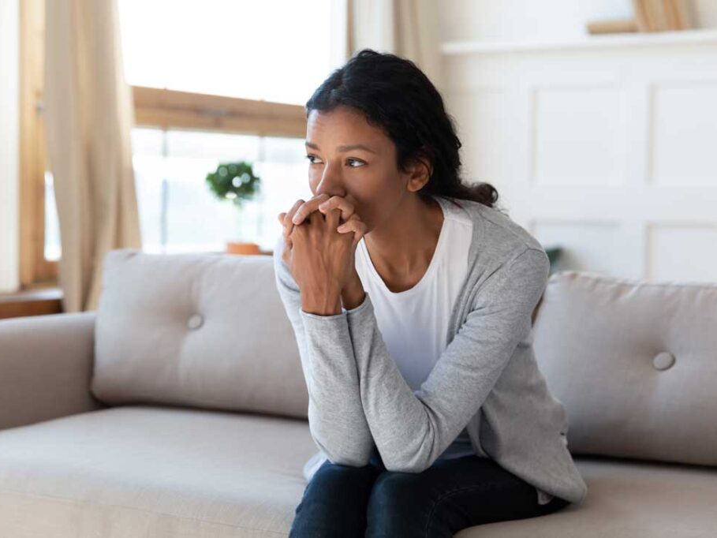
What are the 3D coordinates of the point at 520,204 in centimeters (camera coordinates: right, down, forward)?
(65, -26, 409)

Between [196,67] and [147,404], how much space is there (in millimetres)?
1731

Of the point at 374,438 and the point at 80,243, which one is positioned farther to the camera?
the point at 80,243

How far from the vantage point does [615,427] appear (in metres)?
1.78

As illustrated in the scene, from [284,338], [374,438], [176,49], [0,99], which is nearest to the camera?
[374,438]

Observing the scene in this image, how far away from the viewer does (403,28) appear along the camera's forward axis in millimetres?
4064

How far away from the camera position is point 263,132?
3.74m

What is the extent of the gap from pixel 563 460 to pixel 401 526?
0.34m

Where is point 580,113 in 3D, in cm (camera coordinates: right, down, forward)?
(88, -61, 401)

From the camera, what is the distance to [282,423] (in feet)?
6.83

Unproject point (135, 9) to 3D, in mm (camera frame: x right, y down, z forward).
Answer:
(-753, -875, 3449)

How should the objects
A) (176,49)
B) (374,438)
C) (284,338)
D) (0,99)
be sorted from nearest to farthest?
(374,438) < (284,338) < (0,99) < (176,49)

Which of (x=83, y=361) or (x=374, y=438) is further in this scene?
(x=83, y=361)

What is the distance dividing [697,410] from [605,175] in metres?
2.36

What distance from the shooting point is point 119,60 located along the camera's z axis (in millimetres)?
2878

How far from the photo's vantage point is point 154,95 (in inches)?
131

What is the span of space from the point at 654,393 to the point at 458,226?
20.2 inches

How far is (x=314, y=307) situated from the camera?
1407mm

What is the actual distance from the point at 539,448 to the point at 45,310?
1658 millimetres

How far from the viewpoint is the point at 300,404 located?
206 centimetres

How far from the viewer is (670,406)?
1752 millimetres

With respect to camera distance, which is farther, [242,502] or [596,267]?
[596,267]

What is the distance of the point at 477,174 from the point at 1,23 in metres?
2.08
